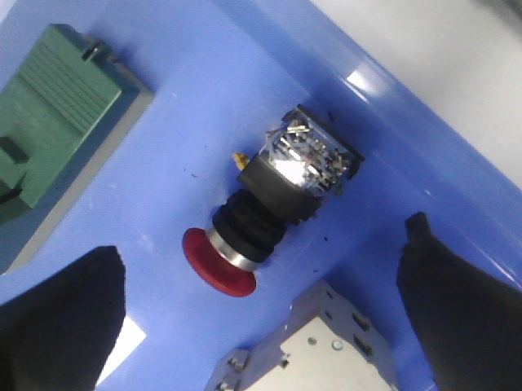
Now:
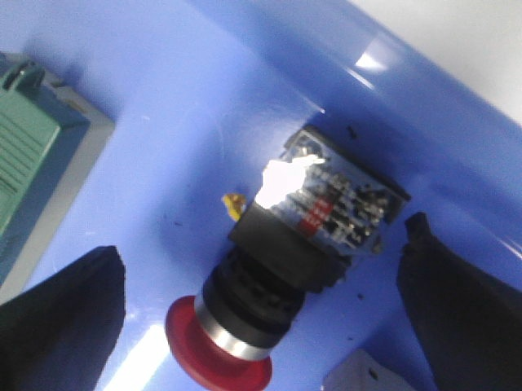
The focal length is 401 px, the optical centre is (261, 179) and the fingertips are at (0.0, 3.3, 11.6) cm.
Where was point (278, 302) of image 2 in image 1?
[267, 228]
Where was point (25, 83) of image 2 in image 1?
[98, 57]
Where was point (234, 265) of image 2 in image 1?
[238, 201]
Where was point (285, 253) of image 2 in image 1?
[276, 192]
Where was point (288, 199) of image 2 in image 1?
[282, 154]
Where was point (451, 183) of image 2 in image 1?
[395, 157]
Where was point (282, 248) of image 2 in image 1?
[274, 189]
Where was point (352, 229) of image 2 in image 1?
[324, 178]
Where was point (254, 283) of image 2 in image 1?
[252, 213]
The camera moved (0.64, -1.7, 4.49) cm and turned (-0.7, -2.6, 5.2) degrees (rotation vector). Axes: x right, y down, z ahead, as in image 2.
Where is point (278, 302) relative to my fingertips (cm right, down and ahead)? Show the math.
Match in image 1: (267, 228)
Lens distortion: small
With the camera's turn undone = (267, 228) rotated by (0.7, 2.6, -5.2) degrees = (289, 222)
Disparity in y = 222 - 302 = -80 px
Pixels from centre = 222 - 179 = 43 px
Depth = (focal length * move down - pixels from centre * move ahead) / disparity = (401 * (-1.7) - 43 * 4.49) / (-80) = (-681.7 - 193.07) / (-80) = -874.77 / (-80) = 10.9 cm
Right of the camera = (x - centre x) * depth / focal length = (278 - 261) * 10.9 / 401 = 0.5 cm
Down from the camera = (y - centre y) * depth / focal length = (302 - 179) * 10.9 / 401 = 3.3 cm
Offset = (right, down, depth) - fingertips = (0.5, 3.3, 10.9) - (0.0, 3.3, 11.6) = (0.5, 0.0, -0.7) cm
Would the fingertips close on that exact spot? yes
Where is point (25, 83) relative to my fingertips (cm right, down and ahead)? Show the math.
Match in image 1: (98, 57)
Lens distortion: small
With the camera's turn undone = (98, 57) rotated by (0.7, 2.6, -5.2) degrees = (108, 68)
Disparity in x = 108 - 25 = 83 px
Pixels from centre = 108 - 261 = -153 px
Depth = (focal length * move right - pixels from centre * move ahead) / disparity = (401 * 0.64 - (-153) * 4.49) / 83 = (256.64 - (-686.97)) / 83 = 943.61 / 83 = 11.4 cm
Right of the camera = (x - centre x) * depth / focal length = (25 - 261) * 11.4 / 401 = -6.7 cm
Down from the camera = (y - centre y) * depth / focal length = (83 - 179) * 11.4 / 401 = -2.7 cm
Offset = (right, down, depth) - fingertips = (-6.7, -2.7, 11.4) - (0.0, 3.3, 11.6) = (-6.7, -6.0, -0.2) cm
Would the fingertips close on that exact spot? no
